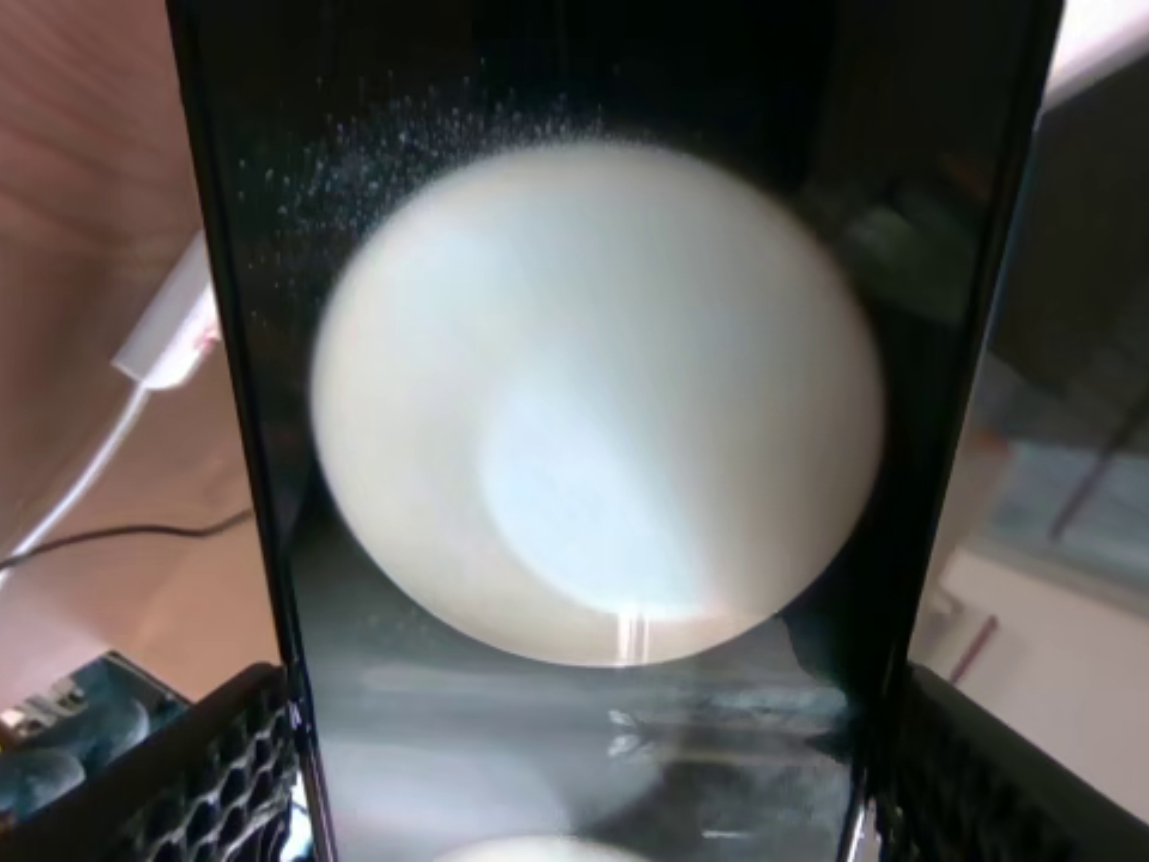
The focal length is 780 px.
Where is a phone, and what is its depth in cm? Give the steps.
Location: (587, 432)
Edges: (242, 431), (956, 431)
Size in the image = 956 − 242 = 714 px
Actual size ≈ 7.2 cm
Distance = focal length × actual size ÷ size in the image = 780 × 7.2 ÷ 714 = 7.9 cm
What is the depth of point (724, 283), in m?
0.07
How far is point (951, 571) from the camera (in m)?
2.96
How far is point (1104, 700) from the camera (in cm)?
227.9
